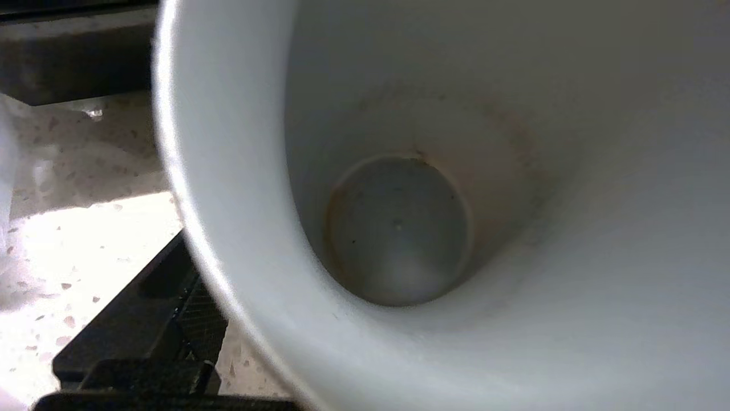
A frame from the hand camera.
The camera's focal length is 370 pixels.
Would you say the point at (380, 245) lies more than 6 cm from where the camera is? Yep
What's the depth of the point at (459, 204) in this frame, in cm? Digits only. 13.7
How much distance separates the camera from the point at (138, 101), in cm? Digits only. 14.5
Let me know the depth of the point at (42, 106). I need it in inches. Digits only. 5.6
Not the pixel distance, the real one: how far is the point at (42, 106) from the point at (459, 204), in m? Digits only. 0.164
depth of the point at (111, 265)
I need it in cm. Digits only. 13.6
